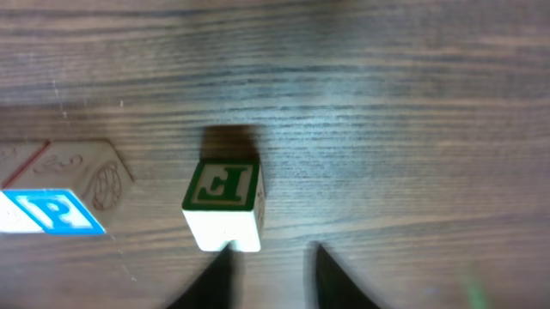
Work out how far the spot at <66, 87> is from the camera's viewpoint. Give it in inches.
4.3 inches
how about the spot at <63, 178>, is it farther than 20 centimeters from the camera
No
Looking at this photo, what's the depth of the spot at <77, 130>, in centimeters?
12.4 centimeters
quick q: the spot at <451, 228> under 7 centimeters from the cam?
No
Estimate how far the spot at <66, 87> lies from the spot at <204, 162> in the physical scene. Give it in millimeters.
62 millimeters
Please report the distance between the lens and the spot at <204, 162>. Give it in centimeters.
13.1 centimeters
